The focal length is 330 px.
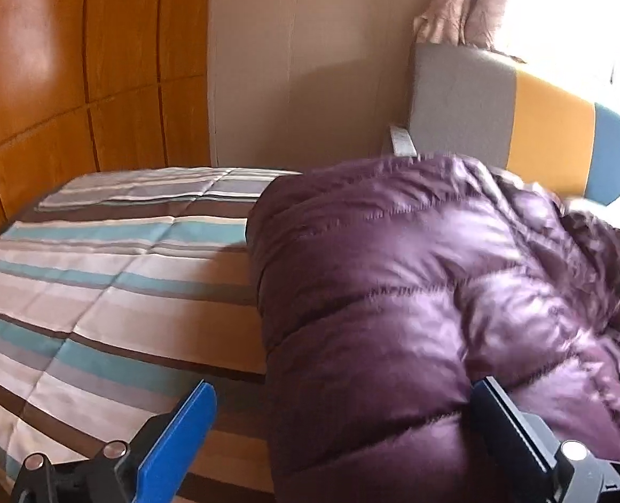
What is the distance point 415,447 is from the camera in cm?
9.1

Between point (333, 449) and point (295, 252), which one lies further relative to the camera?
point (295, 252)

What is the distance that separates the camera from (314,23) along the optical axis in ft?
3.822

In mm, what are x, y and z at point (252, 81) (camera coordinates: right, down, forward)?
(-273, -788, 1353)

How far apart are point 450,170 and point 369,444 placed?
21.3 cm

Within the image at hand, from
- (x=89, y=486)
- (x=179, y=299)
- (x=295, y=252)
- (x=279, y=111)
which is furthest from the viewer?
(x=279, y=111)

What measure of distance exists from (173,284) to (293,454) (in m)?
0.238

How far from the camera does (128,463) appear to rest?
6.0 cm

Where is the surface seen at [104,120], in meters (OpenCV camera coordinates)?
(-0.670, -0.447, 0.856)

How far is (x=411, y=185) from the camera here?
0.743ft

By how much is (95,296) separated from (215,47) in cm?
143.8

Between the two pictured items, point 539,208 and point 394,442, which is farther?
point 539,208

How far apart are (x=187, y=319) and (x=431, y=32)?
127.7 cm

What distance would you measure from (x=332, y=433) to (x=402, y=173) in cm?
19.7

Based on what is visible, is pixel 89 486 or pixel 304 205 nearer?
pixel 89 486

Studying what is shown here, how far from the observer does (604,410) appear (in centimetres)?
8.2

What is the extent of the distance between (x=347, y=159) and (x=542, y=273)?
1.356 meters

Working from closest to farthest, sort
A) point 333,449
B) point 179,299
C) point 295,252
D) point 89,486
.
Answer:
point 89,486 → point 333,449 → point 295,252 → point 179,299

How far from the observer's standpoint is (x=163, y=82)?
1.094 meters

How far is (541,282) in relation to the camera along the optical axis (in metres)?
0.150

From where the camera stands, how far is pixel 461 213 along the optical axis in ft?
0.640

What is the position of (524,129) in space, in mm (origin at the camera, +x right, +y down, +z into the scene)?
(734, -462, 924)

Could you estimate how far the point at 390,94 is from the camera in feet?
4.113
